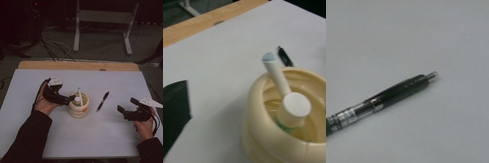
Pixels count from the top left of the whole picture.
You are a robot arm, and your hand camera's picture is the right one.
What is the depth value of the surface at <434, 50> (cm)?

29.0

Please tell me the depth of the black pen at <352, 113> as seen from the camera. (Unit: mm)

222

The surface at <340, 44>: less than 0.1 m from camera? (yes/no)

no

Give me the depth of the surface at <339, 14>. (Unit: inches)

14.3

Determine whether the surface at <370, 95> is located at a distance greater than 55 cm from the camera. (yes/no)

no

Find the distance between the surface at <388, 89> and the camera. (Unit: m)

0.241

